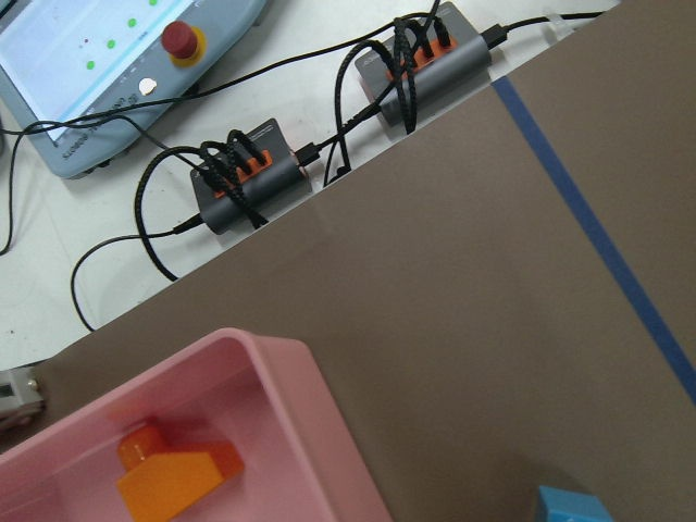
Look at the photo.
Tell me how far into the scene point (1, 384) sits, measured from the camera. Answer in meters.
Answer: 0.330 meters.
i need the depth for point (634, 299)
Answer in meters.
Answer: 0.281 meters.
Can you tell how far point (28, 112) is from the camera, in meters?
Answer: 0.483 meters.
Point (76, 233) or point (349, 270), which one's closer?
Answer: Point (349, 270).
